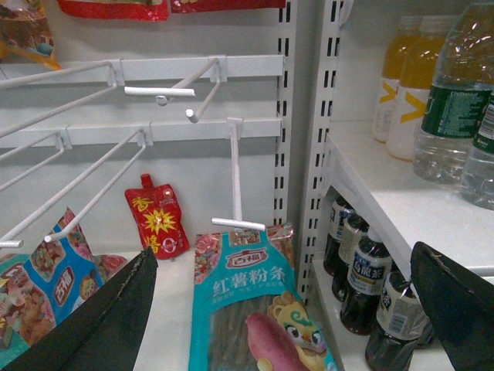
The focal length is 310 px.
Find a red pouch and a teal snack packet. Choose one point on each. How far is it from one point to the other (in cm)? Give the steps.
Red pouch: pixel (158, 217), depth ≈ 59.5 cm
Teal snack packet: pixel (255, 310), depth ≈ 45.7 cm
Difference in the image plane ≈ 22.3 cm
Depth difference = 59.5 - 45.7 = 13.8 cm
Distance = √(difference in the image plane² + depth difference²) = √(22.3² + 13.8²) = 26.2 cm
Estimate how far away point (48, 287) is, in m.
0.33
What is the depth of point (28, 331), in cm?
31.2
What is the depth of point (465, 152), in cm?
35.9
